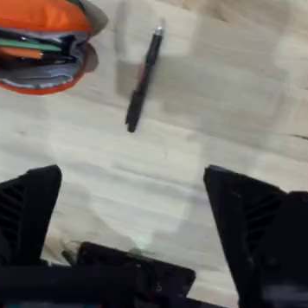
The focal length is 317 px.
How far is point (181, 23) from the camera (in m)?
0.359
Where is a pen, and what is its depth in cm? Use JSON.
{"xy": [143, 78], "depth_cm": 38.6}
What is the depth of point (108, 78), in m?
0.397
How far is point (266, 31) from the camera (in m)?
0.355
